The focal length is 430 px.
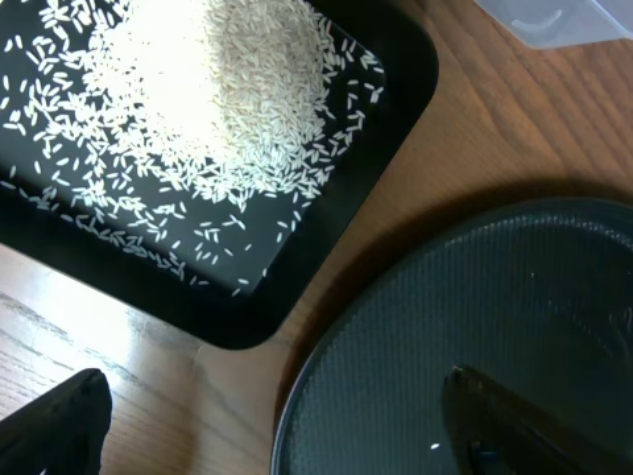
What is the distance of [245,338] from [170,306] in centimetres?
4.4

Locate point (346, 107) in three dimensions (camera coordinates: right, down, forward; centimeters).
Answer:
(1.6, -7.3, 24.4)

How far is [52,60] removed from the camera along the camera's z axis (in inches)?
7.86

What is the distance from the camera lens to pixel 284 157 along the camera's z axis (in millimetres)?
242

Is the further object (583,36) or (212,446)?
(212,446)

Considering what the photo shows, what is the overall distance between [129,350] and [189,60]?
0.564ft

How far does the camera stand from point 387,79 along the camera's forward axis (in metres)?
0.245

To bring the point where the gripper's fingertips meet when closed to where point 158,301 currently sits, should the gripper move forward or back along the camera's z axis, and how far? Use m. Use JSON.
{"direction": "forward", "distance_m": 0.130}

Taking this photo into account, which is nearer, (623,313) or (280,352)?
(280,352)

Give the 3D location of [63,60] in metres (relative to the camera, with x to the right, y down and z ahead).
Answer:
(-0.126, -0.088, 0.201)

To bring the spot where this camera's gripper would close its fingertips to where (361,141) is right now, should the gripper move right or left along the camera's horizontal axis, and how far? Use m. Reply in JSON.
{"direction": "right", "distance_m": 0.035}

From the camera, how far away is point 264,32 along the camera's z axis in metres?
0.221

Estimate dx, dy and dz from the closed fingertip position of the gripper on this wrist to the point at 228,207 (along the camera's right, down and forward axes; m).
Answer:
(-0.041, -0.051, 0.147)

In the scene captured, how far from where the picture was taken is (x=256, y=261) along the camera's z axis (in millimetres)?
255

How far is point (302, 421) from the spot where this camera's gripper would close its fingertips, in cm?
21.5

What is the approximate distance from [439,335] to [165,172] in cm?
20.8

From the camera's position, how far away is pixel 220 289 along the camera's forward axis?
25.4 cm

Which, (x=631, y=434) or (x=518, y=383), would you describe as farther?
(x=631, y=434)

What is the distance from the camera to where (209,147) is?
0.230 meters

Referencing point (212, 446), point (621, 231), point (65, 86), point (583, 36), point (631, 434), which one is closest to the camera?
point (65, 86)

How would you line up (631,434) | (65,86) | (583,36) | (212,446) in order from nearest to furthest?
(65,86)
(583,36)
(212,446)
(631,434)

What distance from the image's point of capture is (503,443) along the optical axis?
0.075 meters

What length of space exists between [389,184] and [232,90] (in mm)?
108

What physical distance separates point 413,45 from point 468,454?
18.7 cm

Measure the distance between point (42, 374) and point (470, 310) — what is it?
27.6 cm

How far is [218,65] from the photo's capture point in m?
0.220

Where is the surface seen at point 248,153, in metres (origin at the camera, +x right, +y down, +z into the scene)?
(-0.038, -0.047, 0.236)
